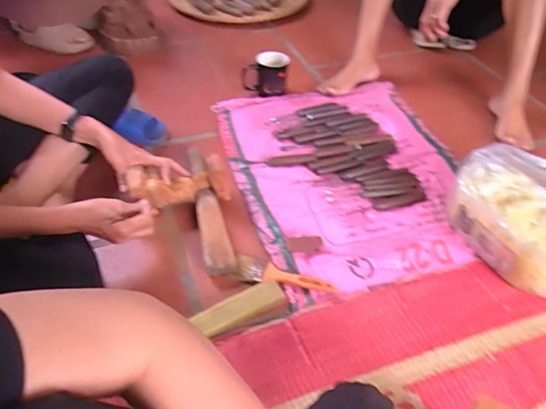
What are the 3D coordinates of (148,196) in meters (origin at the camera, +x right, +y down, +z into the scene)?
(-0.218, -0.014, 0.771)

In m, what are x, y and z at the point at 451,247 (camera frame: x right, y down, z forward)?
(0.320, 0.078, 0.798)

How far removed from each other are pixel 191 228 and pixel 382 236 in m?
0.348

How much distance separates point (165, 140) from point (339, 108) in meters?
0.429

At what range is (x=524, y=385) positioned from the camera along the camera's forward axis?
62.9 centimetres

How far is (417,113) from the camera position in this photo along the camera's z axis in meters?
1.107

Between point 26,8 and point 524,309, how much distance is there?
4.054 ft

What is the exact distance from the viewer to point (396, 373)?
634 millimetres

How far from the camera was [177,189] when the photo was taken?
2.663 feet

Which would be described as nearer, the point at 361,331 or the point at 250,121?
the point at 361,331

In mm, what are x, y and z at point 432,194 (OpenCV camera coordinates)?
(321, -19, 891)

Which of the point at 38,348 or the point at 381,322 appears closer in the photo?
the point at 38,348

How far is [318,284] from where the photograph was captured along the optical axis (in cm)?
71.5

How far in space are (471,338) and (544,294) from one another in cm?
16.3

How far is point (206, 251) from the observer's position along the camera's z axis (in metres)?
0.739

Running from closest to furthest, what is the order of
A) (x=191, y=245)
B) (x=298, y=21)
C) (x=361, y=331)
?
(x=361, y=331), (x=191, y=245), (x=298, y=21)

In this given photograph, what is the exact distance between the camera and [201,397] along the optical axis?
0.992 ft

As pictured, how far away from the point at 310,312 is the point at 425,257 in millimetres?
235

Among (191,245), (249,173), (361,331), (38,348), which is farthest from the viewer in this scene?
(249,173)

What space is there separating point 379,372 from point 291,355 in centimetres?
12.7

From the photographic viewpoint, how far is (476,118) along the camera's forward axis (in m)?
1.108

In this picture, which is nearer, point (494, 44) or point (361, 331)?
point (361, 331)

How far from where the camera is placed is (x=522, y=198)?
75.4 centimetres
